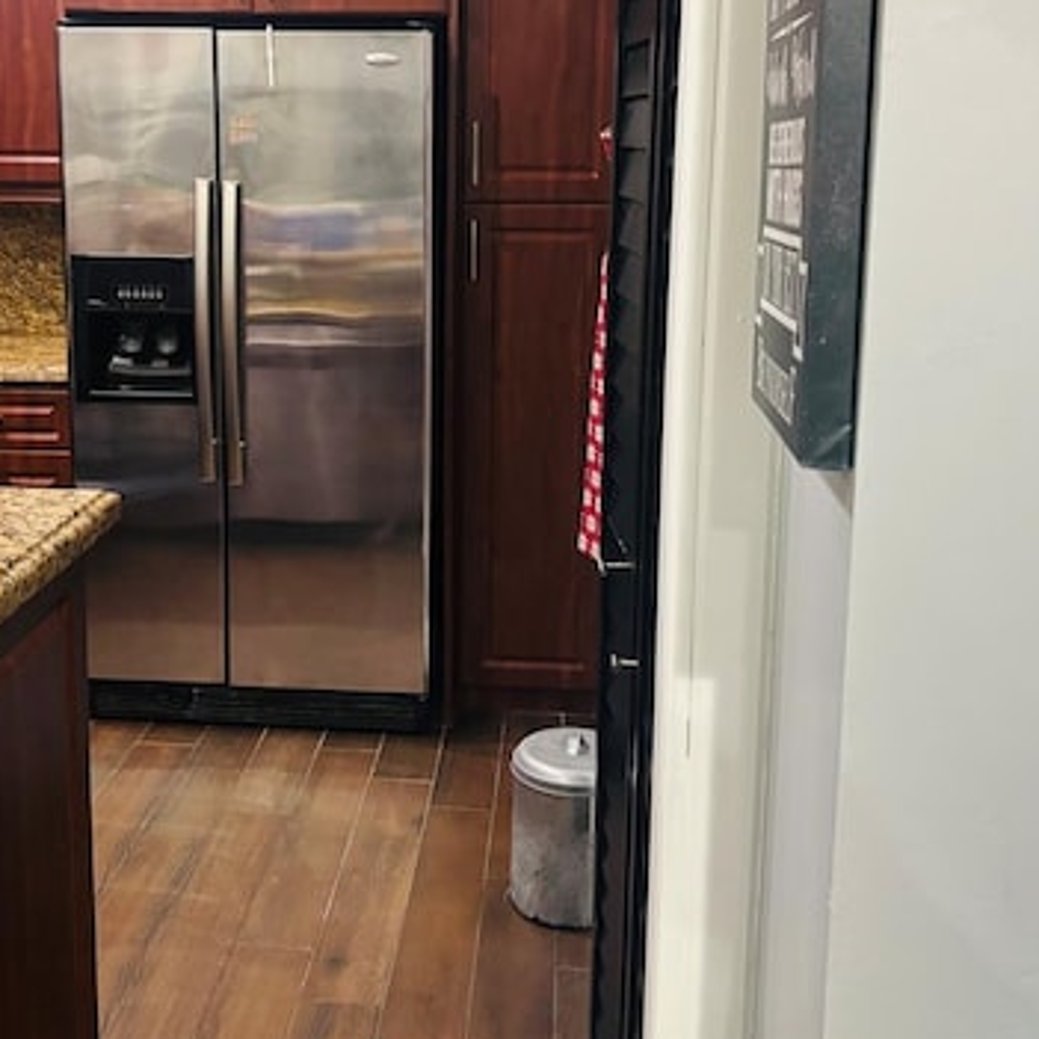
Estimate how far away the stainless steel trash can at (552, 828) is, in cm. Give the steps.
Edge pixels: (552, 726), (551, 928)
Real size ≈ 38.1 cm
Apparent size = √((552 - 551)² + (928 - 726)²) = 202 px
Focal length ≈ 1490 px
Depth = focal length × real size / apparent size = 1490 × 38.1 / 202 = 281.0 cm
